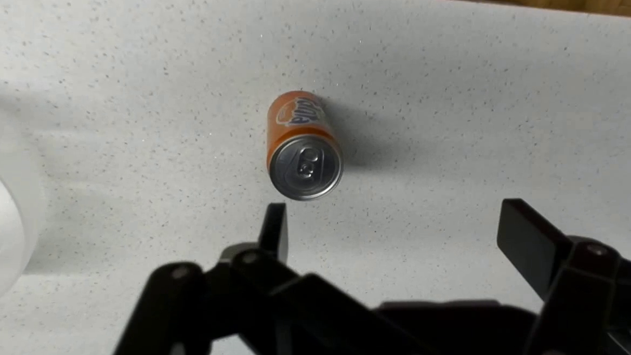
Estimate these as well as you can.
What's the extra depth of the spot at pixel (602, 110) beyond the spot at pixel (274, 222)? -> 26.5 centimeters.
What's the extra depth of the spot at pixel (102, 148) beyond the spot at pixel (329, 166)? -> 8.2 centimeters.
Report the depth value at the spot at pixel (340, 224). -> 43.8 centimeters.
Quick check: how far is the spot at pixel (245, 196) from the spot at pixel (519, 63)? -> 29.7 centimeters.
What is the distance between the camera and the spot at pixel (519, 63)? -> 37.0 centimeters.
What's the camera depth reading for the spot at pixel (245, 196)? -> 40.8 centimeters.
